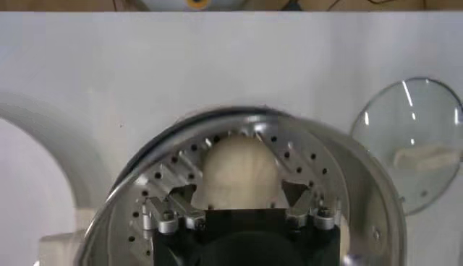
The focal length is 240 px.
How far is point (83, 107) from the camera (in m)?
0.35
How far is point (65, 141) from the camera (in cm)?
35.2
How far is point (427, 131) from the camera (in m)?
0.49
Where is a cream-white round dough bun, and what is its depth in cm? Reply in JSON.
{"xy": [241, 168], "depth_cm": 22.6}
